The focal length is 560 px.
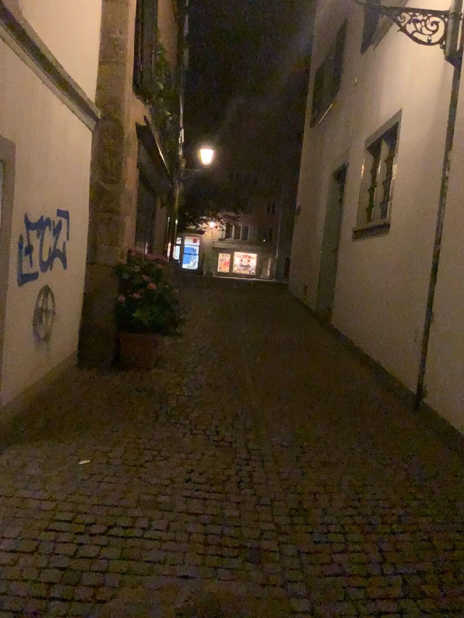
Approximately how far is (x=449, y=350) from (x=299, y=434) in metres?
1.48

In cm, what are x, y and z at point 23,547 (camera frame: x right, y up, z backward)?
(-101, -115, -273)

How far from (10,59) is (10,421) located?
8.16ft

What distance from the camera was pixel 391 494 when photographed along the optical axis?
363cm

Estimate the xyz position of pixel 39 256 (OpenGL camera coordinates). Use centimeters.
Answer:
(-154, 42, -448)

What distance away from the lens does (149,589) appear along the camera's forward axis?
2534mm

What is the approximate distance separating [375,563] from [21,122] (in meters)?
3.47

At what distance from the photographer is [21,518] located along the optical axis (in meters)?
2.96

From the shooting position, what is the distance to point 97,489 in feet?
11.0

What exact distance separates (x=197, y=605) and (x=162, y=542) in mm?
491

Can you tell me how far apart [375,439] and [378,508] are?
1.12 m

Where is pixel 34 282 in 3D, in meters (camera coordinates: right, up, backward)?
(-1.56, 0.21, -4.41)

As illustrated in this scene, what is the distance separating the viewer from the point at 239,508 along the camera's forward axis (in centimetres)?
335

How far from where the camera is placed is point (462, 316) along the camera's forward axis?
4.58 metres

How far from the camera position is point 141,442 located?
417 cm

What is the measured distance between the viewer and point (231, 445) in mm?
4324

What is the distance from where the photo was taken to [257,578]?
2.70 m

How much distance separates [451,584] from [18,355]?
3.18m
